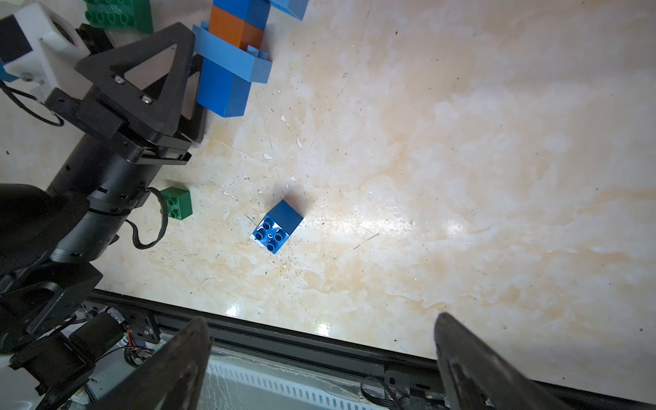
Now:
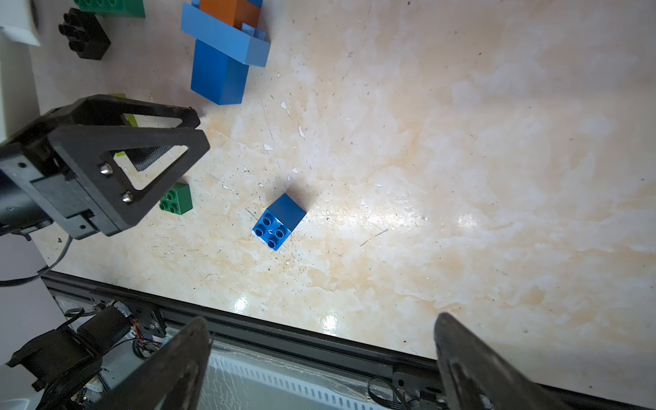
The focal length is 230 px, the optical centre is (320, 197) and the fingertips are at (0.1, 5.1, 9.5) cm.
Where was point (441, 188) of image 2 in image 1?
[426, 195]
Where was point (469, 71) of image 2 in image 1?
[449, 93]
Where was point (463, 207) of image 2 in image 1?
[446, 212]
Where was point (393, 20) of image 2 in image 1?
[383, 47]
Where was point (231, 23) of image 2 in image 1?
[238, 45]
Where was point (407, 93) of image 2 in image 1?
[395, 110]
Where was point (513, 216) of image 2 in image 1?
[490, 221]
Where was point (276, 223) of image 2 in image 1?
[275, 227]
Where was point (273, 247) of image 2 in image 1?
[272, 250]
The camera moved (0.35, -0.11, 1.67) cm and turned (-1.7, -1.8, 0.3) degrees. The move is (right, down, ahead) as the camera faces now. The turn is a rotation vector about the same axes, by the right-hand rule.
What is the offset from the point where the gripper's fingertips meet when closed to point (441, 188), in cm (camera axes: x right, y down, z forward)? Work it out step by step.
Same point in image 1: (426, 195)
Lens distortion: small
Corrected for the turn = (426, 195) rotated by (1.7, 1.8, -0.3) degrees = (435, 188)
Parallax in x = 435 - 441 = -6 px, too small to triangulate
Depth by eye ~ 19.5 cm
Right of the camera = (x - centre x) * depth / focal length = (441 - 320) * 19.5 / 230 = 10.3 cm
Down from the camera = (y - centre y) * depth / focal length = (188 - 197) * 19.5 / 230 = -0.8 cm
Offset = (right, down, depth) - fingertips = (10.3, -0.8, 19.5) - (0.1, 5.1, 9.5) = (10.2, -5.9, 10.0) cm
If I closed now, would that point be between the fingertips? no
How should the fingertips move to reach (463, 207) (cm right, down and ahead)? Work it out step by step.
Same point in image 1: (446, 212)
Lens distortion: small
Corrected for the turn = (446, 212) rotated by (1.7, 1.8, -0.3) degrees = (455, 205)
Parallax in x = 455 - 463 = -8 px, too small to triangulate
Depth by eye ~ 19.4 cm
Right of the camera = (x - centre x) * depth / focal length = (463 - 320) * 19.4 / 230 = 12.1 cm
Down from the camera = (y - centre y) * depth / focal length = (207 - 197) * 19.4 / 230 = 0.8 cm
Offset = (right, down, depth) - fingertips = (12.1, 0.8, 19.4) - (0.1, 5.1, 9.5) = (12.0, -4.3, 9.9) cm
If I closed now, would that point be between the fingertips? no
